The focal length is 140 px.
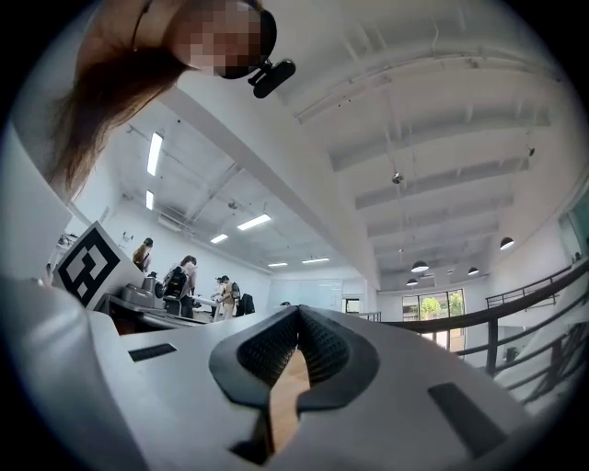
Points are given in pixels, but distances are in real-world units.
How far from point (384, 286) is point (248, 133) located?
810.0 cm

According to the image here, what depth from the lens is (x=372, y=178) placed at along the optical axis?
2901mm

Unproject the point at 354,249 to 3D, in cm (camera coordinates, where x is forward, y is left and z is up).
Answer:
(304.7, -134.7, -31.9)

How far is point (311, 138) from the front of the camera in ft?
6.838

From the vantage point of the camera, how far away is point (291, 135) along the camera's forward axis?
158.3cm

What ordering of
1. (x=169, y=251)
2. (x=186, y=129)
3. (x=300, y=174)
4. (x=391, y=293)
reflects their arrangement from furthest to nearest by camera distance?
(x=391, y=293) > (x=169, y=251) > (x=186, y=129) > (x=300, y=174)

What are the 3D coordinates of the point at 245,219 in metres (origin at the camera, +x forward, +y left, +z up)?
(4.896, 1.858, 0.603)

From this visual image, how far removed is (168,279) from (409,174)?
4799 millimetres

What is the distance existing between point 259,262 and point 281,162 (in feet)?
21.605

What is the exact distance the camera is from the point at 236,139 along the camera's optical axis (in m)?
0.963

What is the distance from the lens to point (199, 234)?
17.572 feet

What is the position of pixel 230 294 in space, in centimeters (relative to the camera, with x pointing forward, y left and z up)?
(360.7, 188.2, -169.5)

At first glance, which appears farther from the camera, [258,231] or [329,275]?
[329,275]

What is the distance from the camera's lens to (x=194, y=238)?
17.020ft

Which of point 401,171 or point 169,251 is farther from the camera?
point 169,251

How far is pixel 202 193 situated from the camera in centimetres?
357.0

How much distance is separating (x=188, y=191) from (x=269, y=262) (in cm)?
511.4

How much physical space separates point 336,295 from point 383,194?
4.730 m

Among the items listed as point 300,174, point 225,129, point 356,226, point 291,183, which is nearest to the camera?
point 225,129

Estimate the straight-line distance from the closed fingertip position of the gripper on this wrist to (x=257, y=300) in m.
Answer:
8.096

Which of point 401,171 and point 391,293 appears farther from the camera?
point 391,293

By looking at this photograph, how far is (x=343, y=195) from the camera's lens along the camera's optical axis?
9.643ft

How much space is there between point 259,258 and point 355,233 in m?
5.455

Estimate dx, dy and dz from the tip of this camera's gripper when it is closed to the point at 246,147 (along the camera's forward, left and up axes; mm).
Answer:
(920, 416, 802)

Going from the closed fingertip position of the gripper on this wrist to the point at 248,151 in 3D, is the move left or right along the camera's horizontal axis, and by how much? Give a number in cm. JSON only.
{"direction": "left", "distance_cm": 40.7}

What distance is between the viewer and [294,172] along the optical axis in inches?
59.19

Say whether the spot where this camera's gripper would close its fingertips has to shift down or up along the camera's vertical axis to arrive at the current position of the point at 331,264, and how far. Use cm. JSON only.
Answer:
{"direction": "down", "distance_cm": 134.1}
